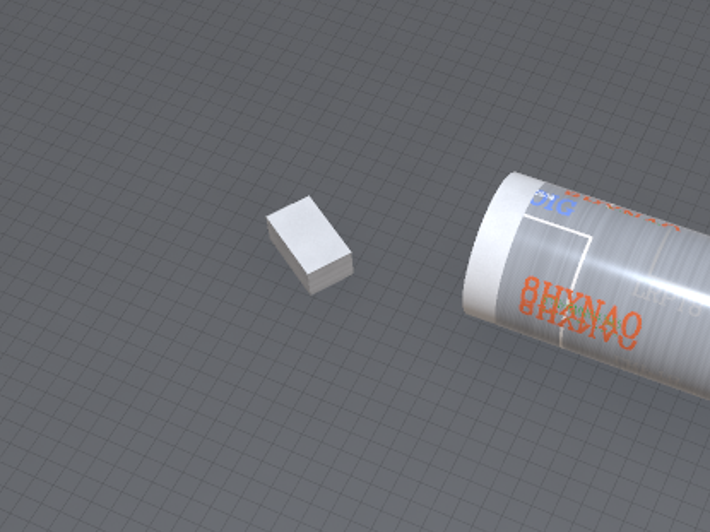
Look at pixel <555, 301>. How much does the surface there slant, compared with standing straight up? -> About 29°
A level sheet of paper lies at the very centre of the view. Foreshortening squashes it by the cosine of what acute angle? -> About 36°
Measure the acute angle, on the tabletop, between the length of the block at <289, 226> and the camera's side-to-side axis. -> About 59°
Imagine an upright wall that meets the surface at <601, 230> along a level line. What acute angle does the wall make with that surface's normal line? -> About 3°
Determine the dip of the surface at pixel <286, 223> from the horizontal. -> About 1°
